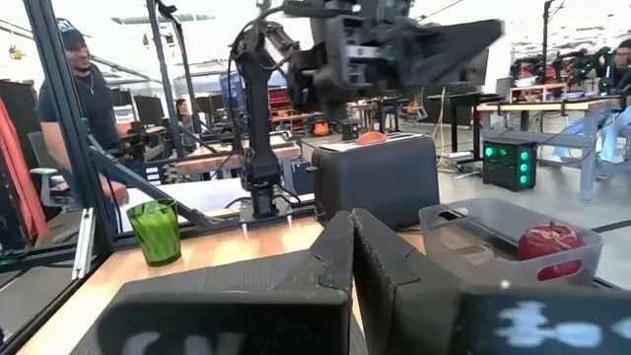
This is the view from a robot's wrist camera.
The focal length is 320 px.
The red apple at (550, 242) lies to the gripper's right.
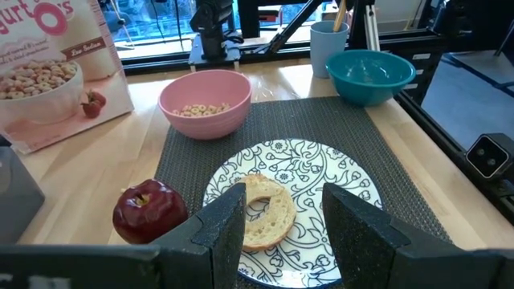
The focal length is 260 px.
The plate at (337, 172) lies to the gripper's right.
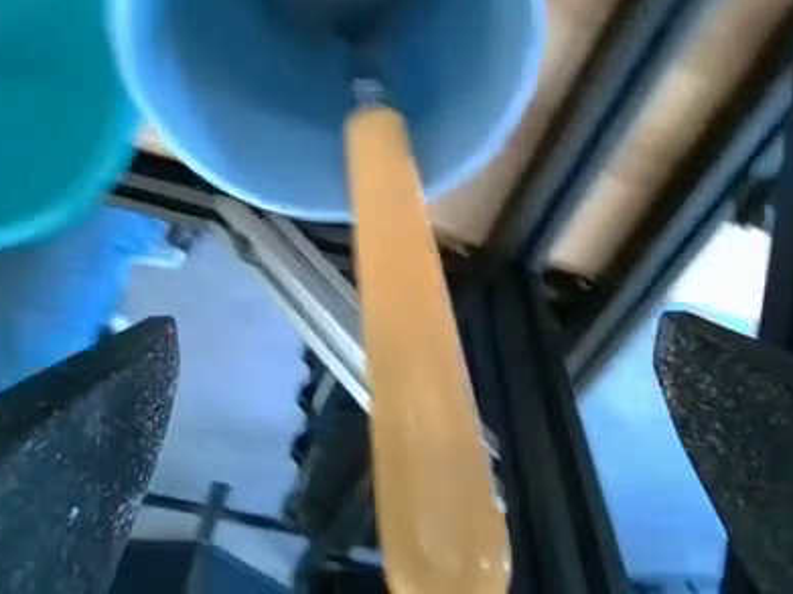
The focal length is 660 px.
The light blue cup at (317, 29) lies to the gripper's left.
